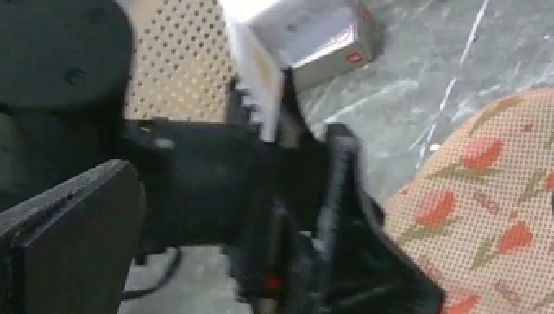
**Could you check which is nearer to the camera, the bag at pixel x=518, y=228 or the point at x=28, y=256? Tell me briefly.**
The point at x=28, y=256 is in front.

**Estimate depth: the point at x=403, y=152. No need to be exact. Tell me briefly.**
56 centimeters or so.

**What's the depth of the point at x=235, y=137 in this frame? No need to be exact. Tell me briefly.**
I'd say 32 centimeters.

**Which lies at a shorter distance from the camera: the point at x=404, y=165 or the point at x=119, y=153? Tell me briefly.**
The point at x=119, y=153 is nearer.

